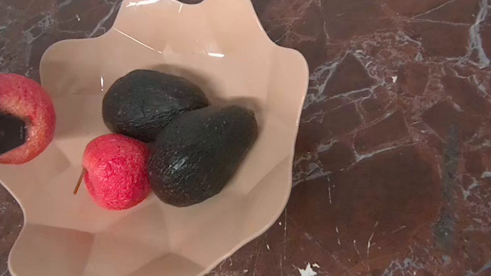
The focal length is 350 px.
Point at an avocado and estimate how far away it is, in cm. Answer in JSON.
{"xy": [204, 142], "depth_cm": 25.1}
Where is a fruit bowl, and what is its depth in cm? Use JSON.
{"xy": [132, 255], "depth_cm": 25.6}
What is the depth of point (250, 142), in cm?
27.7
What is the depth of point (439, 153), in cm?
26.9
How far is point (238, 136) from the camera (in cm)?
26.5
